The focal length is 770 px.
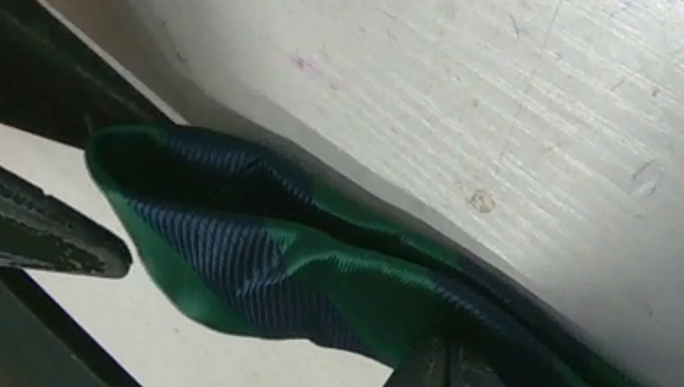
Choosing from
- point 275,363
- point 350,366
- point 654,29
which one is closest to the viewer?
point 654,29

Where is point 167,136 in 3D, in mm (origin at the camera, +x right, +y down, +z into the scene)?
(-35, -11, 167)

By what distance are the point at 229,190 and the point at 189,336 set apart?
100 mm

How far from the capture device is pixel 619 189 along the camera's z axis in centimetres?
11.0

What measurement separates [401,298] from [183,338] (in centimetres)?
13.3

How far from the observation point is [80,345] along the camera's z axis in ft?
1.153

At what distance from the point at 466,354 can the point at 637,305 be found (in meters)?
0.030

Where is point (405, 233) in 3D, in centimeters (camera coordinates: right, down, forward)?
(1.3, 0.8, 14.8)

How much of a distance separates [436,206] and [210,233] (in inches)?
1.75

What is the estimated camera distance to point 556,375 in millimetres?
128

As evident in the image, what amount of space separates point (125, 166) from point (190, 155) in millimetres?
13

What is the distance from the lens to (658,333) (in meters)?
0.116

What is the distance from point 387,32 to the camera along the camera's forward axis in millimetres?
130

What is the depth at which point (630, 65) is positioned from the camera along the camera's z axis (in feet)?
0.329

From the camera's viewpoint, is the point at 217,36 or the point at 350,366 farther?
the point at 350,366

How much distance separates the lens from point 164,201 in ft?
0.510

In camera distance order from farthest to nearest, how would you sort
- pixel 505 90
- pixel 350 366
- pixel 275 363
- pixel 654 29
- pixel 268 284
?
pixel 275 363 → pixel 350 366 → pixel 268 284 → pixel 505 90 → pixel 654 29

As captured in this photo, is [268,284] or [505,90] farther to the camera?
[268,284]

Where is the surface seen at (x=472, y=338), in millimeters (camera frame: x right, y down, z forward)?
(24, 27, 137)

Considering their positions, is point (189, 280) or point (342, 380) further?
point (342, 380)

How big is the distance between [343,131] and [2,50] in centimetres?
7.0

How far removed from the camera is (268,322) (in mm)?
161

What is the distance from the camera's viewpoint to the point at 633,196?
0.109 metres
